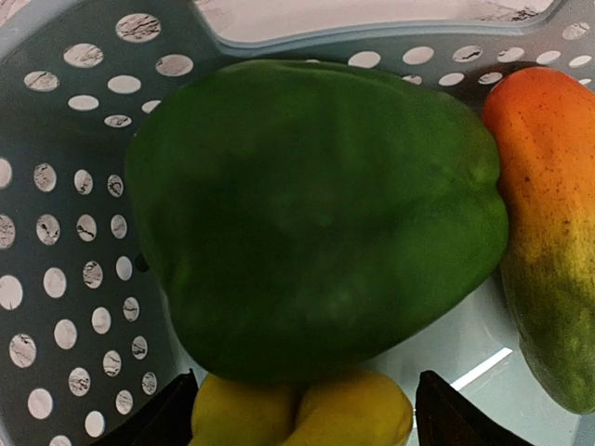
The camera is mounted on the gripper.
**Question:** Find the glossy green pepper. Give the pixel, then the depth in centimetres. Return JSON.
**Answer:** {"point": [316, 214], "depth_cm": 5.0}

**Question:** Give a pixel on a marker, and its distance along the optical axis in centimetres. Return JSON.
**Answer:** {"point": null, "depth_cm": null}

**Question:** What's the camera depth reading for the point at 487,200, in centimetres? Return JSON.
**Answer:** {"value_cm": 6.5}

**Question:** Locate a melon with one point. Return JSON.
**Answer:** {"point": null}

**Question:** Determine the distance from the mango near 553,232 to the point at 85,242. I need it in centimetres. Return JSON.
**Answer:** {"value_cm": 12.9}

